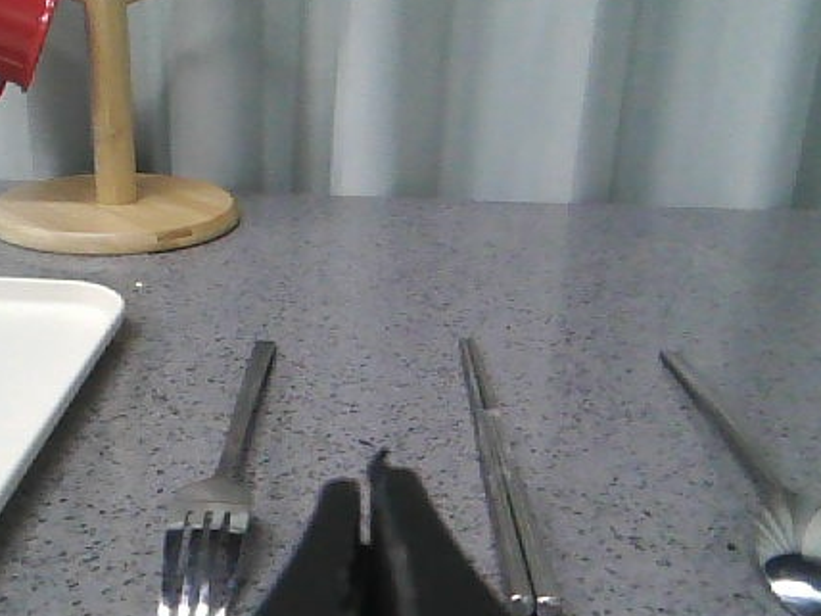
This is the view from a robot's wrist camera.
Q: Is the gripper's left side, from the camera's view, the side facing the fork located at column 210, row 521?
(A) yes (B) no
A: (A)
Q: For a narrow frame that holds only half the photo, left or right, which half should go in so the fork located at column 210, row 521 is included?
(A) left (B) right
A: (A)
